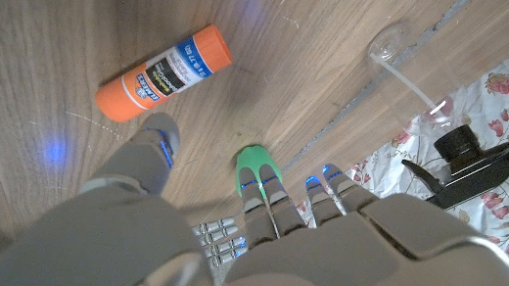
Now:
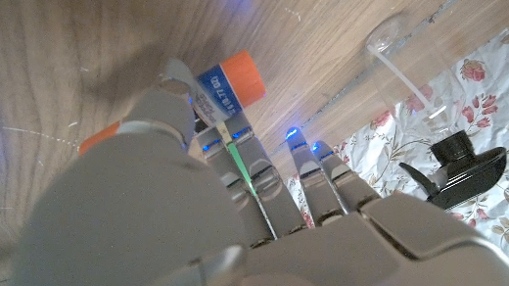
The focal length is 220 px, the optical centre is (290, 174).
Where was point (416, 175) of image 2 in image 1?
[420, 173]
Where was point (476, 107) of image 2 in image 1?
[505, 120]
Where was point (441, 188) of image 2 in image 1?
[445, 184]
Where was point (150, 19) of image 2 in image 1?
[172, 24]
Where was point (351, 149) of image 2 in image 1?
[372, 167]
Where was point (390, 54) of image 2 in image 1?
[396, 64]
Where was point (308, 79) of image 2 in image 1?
[315, 86]
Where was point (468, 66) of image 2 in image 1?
[493, 79]
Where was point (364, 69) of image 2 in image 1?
[372, 78]
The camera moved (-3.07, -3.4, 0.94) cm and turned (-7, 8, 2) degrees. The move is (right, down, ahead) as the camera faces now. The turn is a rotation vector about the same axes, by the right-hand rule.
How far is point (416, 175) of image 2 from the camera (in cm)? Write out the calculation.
Same point in image 1: (420, 173)
Lens distortion: small
Without the rotation = (420, 173) rotated by (7, -8, -2) degrees = (382, 143)
Parallax in x = 382 - 416 = -34 px
Pixels from centre = 382 - 290 = 92 px
Depth = (focal length * move right - pixels from centre * move ahead) / parallax = (220 * (-3.07) - 92 * 0.94) / (-34) = (-675.4 - 86.48) / (-34) = -761.88 / (-34) = 22.4 cm
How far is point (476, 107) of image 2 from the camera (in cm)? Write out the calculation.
Same point in image 1: (505, 120)
Lens distortion: small
Without the rotation = (505, 120) rotated by (7, -8, -2) degrees = (456, 92)
Parallax in x = 456 - 476 = -20 px
Pixels from centre = 456 - 290 = 166 px
Depth = (focal length * move right - pixels from centre * move ahead) / parallax = (220 * (-3.07) - 166 * 0.94) / (-20) = (-675.4 - 156.04) / (-20) = -831.44 / (-20) = 41.6 cm
